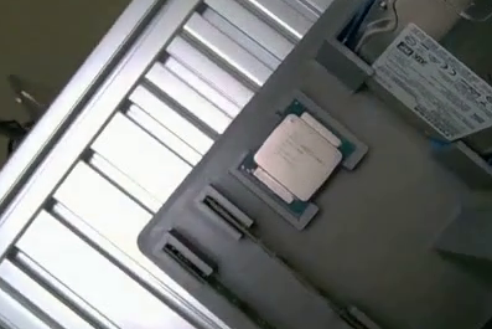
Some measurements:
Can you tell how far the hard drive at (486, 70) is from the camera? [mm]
197mm.
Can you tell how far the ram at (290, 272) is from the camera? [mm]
289mm.
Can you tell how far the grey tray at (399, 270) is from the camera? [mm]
299mm.
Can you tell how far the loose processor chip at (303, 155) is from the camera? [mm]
289mm.
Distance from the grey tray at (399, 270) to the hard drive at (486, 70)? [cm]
About 14cm apart.
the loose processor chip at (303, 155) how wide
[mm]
Approximately 42mm.
